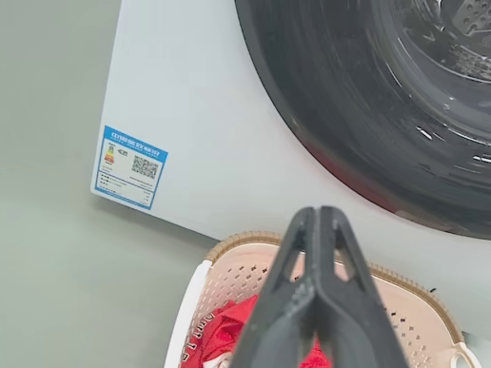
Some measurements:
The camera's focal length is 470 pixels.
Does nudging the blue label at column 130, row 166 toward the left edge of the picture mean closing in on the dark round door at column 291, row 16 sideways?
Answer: no
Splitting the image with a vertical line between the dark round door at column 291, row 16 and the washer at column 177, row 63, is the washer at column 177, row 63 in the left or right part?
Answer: left
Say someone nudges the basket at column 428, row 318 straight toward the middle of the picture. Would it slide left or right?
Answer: left
